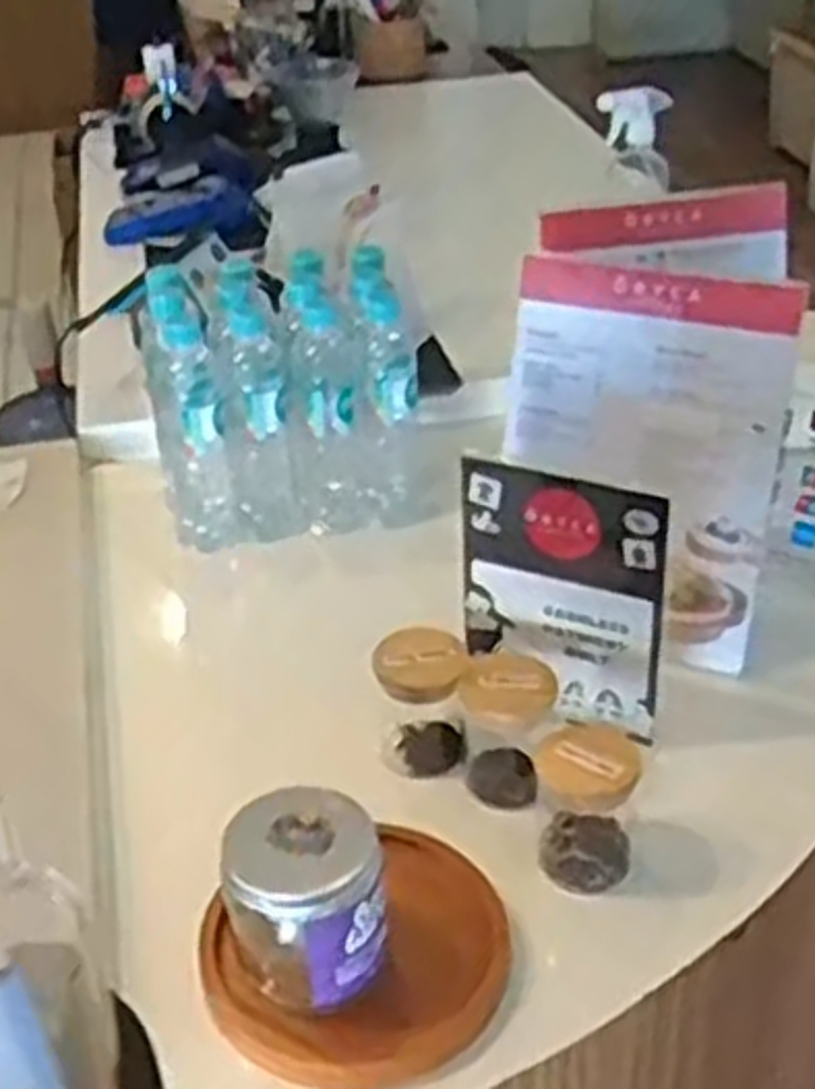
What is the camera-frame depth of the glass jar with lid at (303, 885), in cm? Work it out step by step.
Edges: (303, 785), (303, 1012)
True size parallel to the image plane ~ 13.0 cm
Size in pixels = 1012 - 785 = 227 px
Focal length ~ 1340 px
Distance = focal length * true size / size in pixels = 1340 * 13.0 / 227 = 76.7 cm
